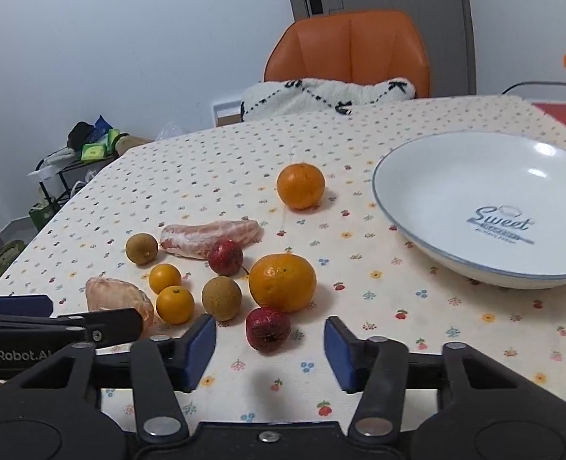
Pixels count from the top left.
Check whether the distance from the camera to the point at (37, 88) exceeds 0.85 m. Write 1 for yes and 0 for no.
1
How far is the red fruit seen at (268, 328) from where the picture was taken, in meters? Round it.
approx. 0.19 m
The point at (45, 307) vs the point at (362, 27): is the first one farther from the camera? Write 1 for yes and 0 for no.
0
From where the camera stands, is the point at (242, 14) or the point at (477, 211) closer?
the point at (477, 211)
What's the distance to the point at (467, 280) from the camera position, in meters? Round it.
approx. 0.21 m
The point at (212, 48): more than 1 m from the lens or not? Write 1 for yes and 0 for no.
1
What's the length of the vector from the point at (362, 27) to the point at (477, 211), in meters? Round it.
approx. 0.84 m
